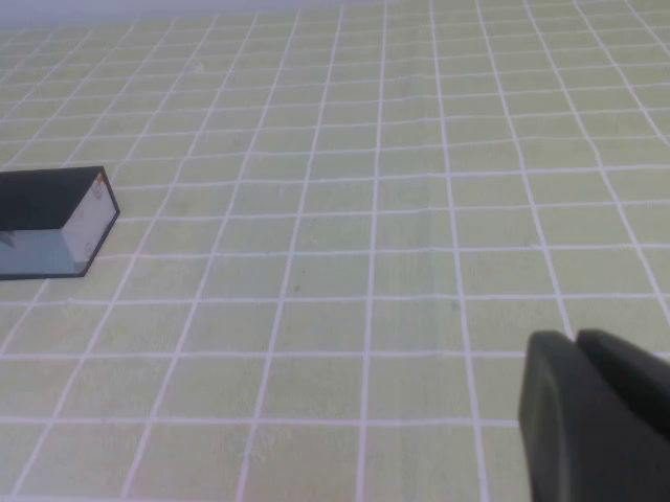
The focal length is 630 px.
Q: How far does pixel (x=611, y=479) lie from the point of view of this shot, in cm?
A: 6.8 cm.
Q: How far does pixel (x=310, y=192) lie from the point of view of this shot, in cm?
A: 43.6 cm.
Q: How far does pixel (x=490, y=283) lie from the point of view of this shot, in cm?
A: 35.1 cm.
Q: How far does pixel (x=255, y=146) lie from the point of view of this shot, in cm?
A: 49.4 cm.
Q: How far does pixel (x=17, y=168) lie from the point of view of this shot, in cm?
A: 50.5 cm.
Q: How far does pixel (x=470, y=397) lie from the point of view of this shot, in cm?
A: 29.4 cm.
